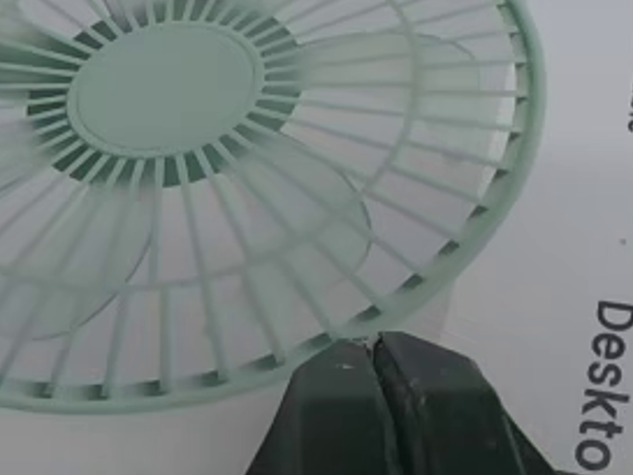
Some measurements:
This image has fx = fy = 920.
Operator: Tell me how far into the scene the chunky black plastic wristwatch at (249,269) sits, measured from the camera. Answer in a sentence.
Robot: The camera can't see the chunky black plastic wristwatch from here.
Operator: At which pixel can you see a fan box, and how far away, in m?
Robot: (52,107), 0.150 m
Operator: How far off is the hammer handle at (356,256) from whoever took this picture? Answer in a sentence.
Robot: I can't tell, because I don't see any hammer handle.
